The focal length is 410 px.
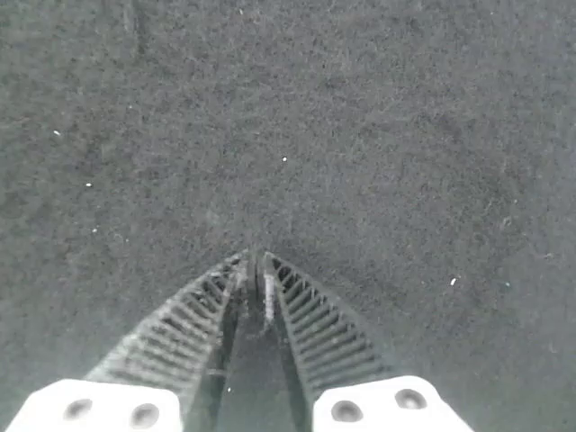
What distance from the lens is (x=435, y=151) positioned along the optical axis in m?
0.151

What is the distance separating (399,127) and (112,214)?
0.104m

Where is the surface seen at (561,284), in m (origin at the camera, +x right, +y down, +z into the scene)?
(0.106, 0.029, 0.156)

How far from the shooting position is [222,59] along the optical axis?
0.140 metres

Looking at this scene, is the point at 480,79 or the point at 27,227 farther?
the point at 480,79

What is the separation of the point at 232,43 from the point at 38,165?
0.075m

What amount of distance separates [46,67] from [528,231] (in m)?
0.179

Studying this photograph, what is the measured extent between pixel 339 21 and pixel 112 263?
0.114 meters

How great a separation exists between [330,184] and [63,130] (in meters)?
0.090

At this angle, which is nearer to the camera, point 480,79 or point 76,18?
point 76,18

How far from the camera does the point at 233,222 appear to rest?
0.139 m

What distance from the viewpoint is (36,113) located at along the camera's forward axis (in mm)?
131

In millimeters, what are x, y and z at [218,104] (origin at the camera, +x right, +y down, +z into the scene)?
(-22, -36, 139)

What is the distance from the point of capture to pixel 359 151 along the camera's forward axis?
14.7 centimetres

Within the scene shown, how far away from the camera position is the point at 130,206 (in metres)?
0.134

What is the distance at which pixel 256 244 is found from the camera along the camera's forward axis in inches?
5.49

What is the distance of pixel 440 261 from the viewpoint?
0.149 m

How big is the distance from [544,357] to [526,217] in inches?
2.08

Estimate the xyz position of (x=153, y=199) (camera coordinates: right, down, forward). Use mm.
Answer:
(-43, -3, 135)

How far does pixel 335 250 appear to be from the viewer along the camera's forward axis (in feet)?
0.471
